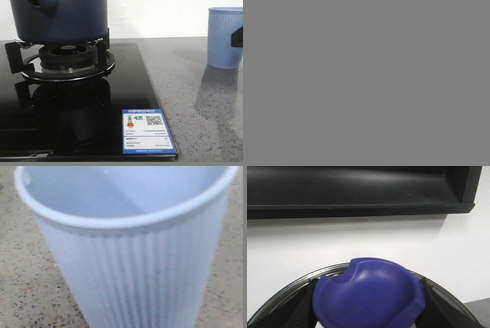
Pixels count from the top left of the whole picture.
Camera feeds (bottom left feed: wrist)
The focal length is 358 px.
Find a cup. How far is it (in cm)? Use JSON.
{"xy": [129, 234], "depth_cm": 11.3}
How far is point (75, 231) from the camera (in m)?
0.114
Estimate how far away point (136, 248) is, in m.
0.118
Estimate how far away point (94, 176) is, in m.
0.176
